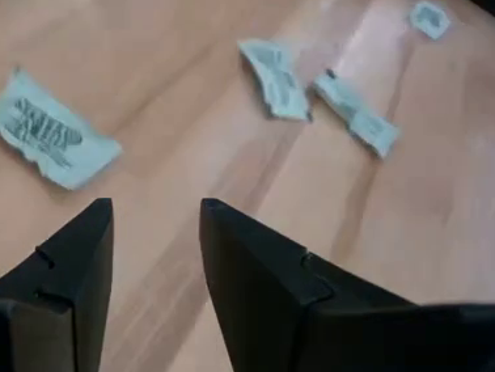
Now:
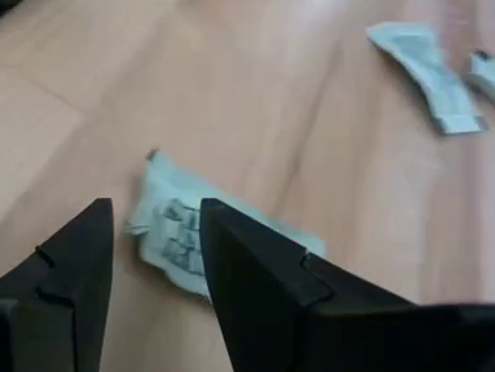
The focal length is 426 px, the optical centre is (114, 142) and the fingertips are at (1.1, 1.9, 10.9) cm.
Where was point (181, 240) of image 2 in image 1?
[20, 121]
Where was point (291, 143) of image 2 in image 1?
[143, 96]
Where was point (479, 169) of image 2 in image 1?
[292, 142]
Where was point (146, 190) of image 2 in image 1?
[7, 88]
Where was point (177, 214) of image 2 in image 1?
[21, 106]
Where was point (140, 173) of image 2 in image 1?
[7, 77]
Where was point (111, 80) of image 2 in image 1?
[22, 38]
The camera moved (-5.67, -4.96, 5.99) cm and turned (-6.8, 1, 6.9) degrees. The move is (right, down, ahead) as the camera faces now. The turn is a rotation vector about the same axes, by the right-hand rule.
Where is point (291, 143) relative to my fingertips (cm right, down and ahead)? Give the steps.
Same point in image 1: (143, 96)
Lens distortion: small
With the camera's turn undone = (143, 96) rotated by (6.8, -1, -6.9) degrees = (127, 41)
Disparity in x = 127 - 291 = -164 px
Pixels from centre = 127 - 114 = 13 px
Depth = (focal length × move right - pixels from centre × move ahead) / disparity = (426 × (-5.67) - 13 × 5.99) / (-164) = (-2415.42 - 77.87) / (-164) = -2493.29 / (-164) = 15.2 cm
Right of the camera = (x - centre x) × depth / focal length = (291 - 114) × 15.2 / 426 = 6.3 cm
Down from the camera = (y - centre y) × depth / focal length = (143 - 142) × 15.2 / 426 = 0.0 cm
From the fingertips = (right, down, depth) - fingertips = (6.3, 0.0, 15.2) - (1.1, 1.9, 10.9) = (5.2, -1.9, 4.3) cm
Between the fingers? no
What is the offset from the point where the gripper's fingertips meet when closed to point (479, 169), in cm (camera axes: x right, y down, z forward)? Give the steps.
Same point in image 1: (292, 142)
Lens distortion: small
With the camera's turn undone = (292, 142) rotated by (6.8, -1, -6.9) degrees = (281, 70)
Disparity in x = 281 - 479 = -198 px
Pixels from centre = 281 - 114 = 167 px
Depth = (focal length × move right - pixels from centre × move ahead) / disparity = (426 × (-5.67) - 167 × 5.99) / (-198) = (-2415.42 - 1000.33) / (-198) = -3415.75 / (-198) = 17.3 cm
Right of the camera ≈ 15.1 cm
Down from the camera ≈ 1.1 cm
From the fingertips = (right, down, depth) - fingertips = (15.1, 1.1, 17.3) - (1.1, 1.9, 10.9) = (14.0, -0.8, 6.4) cm
Between the fingers? no
